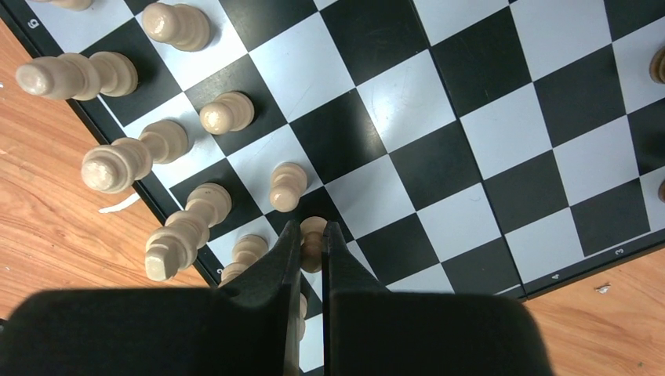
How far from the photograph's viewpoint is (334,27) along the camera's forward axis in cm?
12.9

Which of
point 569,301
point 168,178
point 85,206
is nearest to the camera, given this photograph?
point 168,178

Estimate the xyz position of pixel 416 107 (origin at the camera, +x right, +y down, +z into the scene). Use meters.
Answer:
(0.036, -0.033, 0.140)

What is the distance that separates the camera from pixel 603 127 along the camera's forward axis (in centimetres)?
14.3

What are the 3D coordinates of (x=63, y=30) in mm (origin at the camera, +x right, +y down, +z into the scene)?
(-103, -60, 130)

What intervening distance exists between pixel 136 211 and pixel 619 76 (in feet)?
0.753

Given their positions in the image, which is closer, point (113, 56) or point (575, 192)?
point (113, 56)

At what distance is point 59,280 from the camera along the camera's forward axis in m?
0.190

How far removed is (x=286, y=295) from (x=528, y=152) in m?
0.128

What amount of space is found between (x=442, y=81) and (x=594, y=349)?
201 millimetres

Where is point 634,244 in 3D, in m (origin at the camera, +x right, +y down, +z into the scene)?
(0.150, 0.029, 0.164)

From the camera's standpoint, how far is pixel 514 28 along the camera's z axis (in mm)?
129

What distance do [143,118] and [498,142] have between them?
0.152 meters

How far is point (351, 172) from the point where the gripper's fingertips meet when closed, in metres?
0.030

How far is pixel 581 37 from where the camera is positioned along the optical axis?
13.0 cm

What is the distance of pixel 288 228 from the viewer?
13.3 centimetres

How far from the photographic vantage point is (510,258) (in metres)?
0.166

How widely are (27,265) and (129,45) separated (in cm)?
14.5

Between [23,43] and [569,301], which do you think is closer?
[23,43]

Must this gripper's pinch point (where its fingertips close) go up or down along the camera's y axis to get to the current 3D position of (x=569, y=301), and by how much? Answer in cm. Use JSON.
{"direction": "down", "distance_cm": 4.8}

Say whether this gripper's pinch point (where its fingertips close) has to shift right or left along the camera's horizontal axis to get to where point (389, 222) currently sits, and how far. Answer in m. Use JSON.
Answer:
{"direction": "right", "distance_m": 0.034}

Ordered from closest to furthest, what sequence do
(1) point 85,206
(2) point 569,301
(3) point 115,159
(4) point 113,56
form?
1. (3) point 115,159
2. (4) point 113,56
3. (1) point 85,206
4. (2) point 569,301

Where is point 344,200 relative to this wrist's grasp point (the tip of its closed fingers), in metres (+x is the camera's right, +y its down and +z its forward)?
(0.013, -0.013, 0.006)

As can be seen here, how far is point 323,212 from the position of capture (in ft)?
0.515

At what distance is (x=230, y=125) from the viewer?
0.118 m

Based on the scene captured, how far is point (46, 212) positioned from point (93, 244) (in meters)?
0.028

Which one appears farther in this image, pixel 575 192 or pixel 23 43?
pixel 575 192
